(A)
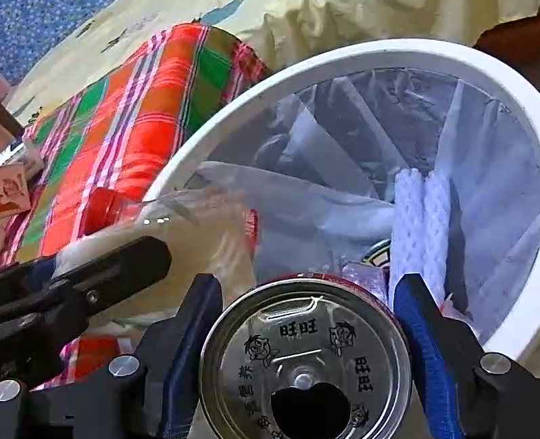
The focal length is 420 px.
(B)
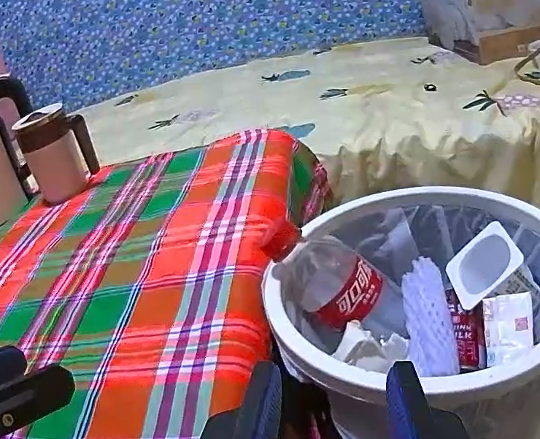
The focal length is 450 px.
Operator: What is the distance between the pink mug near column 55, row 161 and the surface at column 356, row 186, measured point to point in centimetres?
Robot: Just about 48.7 cm.
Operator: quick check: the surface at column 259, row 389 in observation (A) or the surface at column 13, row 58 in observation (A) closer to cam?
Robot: I'd say the surface at column 259, row 389 in observation (A).
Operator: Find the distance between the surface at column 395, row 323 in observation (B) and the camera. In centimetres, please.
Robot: Somewhere near 33.0 cm.
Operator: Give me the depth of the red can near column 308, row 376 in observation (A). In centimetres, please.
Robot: Around 9.7 cm.
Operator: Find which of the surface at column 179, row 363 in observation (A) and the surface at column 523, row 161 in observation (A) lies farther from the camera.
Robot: I think the surface at column 523, row 161 in observation (A).
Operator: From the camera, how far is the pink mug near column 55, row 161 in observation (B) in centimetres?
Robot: 60.3 cm from the camera.
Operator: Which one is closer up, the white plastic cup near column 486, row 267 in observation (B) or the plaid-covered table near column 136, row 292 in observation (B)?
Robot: The white plastic cup is nearer the lens.
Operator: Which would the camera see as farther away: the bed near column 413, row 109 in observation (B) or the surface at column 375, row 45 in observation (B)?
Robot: Probably the surface at column 375, row 45 in observation (B).
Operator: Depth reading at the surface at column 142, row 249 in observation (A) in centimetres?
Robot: The surface at column 142, row 249 in observation (A) sits about 15.6 cm away.
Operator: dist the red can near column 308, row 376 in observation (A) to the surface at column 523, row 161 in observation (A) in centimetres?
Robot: They're about 14.4 cm apart.
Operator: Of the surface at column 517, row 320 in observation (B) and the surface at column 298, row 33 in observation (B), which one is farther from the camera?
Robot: It's the surface at column 298, row 33 in observation (B).
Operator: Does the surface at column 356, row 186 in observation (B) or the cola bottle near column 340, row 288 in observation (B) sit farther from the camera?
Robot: The surface at column 356, row 186 in observation (B) is farther.
